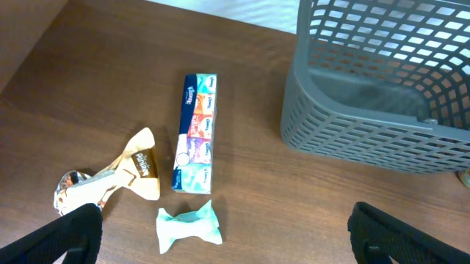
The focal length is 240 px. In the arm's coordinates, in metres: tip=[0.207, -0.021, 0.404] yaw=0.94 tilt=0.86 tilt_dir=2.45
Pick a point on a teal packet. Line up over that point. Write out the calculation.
Teal packet: pixel (193, 224)
Spot straight below the gripper: (217, 229)
Error right in the picture ≈ -0.044 m
Error up in the picture ≈ 0.008 m
Picture right, in the arm's axes = (cos(yaw), sin(yaw)) = (cos(0.94), sin(0.94)) = (0.590, 0.808)
Picture up, in the arm's axes = (-sin(yaw), cos(yaw)) = (-0.808, 0.590)
Move = error right × picture right + error up × picture up = -0.044 × (0.590, 0.808) + 0.008 × (-0.808, 0.590) = (-0.032, -0.031) m
Target = tip + move = (0.207, -0.021) + (-0.032, -0.031) = (0.175, -0.052) m
Length of the move = √((-0.032)² + (-0.031)²) = 0.045 m
Lined up before moving (within 0.02 m)? 0.045 ≥ 0.02, so no
